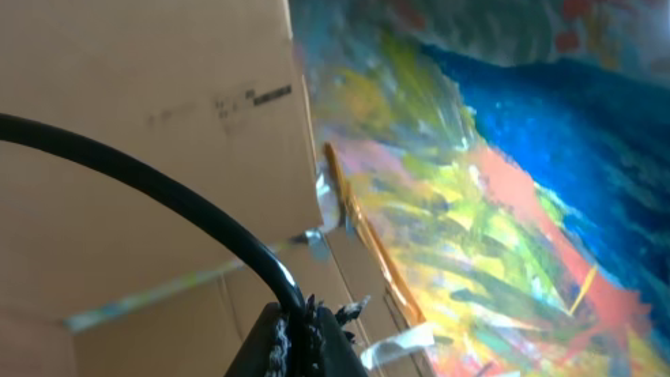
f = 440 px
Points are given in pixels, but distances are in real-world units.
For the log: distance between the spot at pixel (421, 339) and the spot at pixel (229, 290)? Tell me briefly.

Estimated: 1.7 feet.

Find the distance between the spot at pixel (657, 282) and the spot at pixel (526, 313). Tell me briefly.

Roughly 1.1 feet.

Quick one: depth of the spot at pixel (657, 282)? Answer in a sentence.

I'd say 4.0 feet.

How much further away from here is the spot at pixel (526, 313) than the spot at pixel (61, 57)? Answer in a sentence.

My estimate is 2.3 feet.

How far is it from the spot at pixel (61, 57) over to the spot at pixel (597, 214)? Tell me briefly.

Approximately 4.4 feet.

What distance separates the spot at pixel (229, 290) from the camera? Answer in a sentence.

Its depth is about 4.0 feet.

